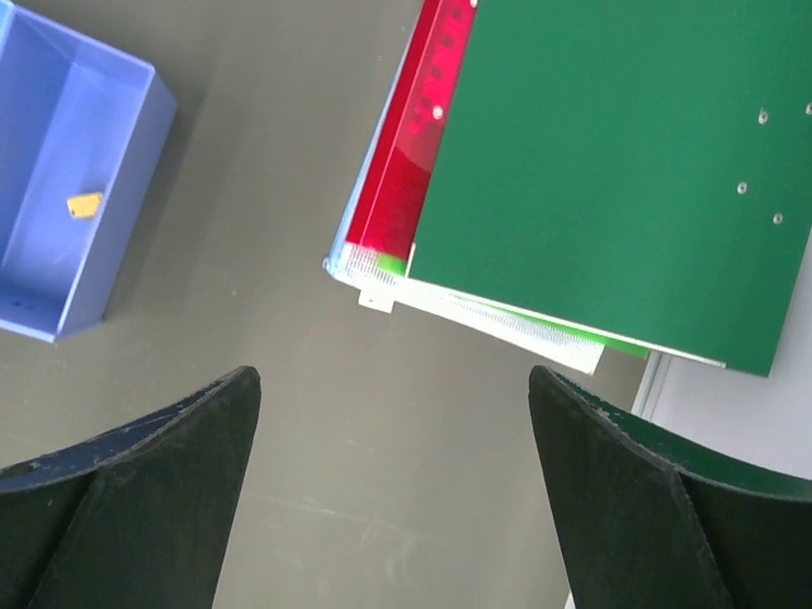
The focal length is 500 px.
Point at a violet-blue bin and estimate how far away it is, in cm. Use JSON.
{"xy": [89, 108], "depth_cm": 33.3}
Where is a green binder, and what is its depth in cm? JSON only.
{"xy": [622, 189], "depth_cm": 36.4}
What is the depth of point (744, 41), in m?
0.359
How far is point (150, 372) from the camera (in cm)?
35.9
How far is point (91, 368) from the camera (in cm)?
35.2
